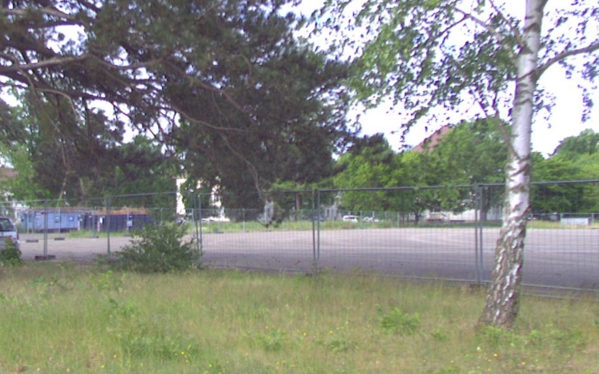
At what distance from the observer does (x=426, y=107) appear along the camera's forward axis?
8495 mm

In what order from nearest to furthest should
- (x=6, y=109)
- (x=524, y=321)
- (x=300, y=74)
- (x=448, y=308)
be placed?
(x=524, y=321) < (x=448, y=308) < (x=300, y=74) < (x=6, y=109)

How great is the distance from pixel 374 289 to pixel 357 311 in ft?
7.23

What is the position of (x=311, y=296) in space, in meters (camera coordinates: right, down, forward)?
(0.14, 1.49, 9.41)

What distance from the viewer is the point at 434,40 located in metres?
7.71

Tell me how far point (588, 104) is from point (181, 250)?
9.57 meters

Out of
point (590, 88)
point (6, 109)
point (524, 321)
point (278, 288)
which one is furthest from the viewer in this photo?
point (6, 109)

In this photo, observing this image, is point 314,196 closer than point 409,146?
No

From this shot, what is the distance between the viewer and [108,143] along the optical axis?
63.6 feet

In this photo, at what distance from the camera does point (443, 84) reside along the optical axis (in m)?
9.29

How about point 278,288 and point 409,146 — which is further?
point 278,288

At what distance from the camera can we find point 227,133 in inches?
506

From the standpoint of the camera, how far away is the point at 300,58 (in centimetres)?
1214

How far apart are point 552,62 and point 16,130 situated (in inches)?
646

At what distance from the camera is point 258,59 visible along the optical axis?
37.1 feet

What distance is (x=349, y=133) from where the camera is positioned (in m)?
11.7

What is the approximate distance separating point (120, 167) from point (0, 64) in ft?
20.8

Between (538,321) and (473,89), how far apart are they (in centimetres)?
295

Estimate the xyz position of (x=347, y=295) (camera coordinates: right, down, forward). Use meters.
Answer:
(0.63, 1.47, 9.53)

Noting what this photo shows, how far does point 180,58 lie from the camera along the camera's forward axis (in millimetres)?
9542

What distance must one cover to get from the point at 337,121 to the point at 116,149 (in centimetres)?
956

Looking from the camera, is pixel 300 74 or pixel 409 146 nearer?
pixel 409 146

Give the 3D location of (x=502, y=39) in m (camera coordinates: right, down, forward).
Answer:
(2.29, -1.65, 8.29)
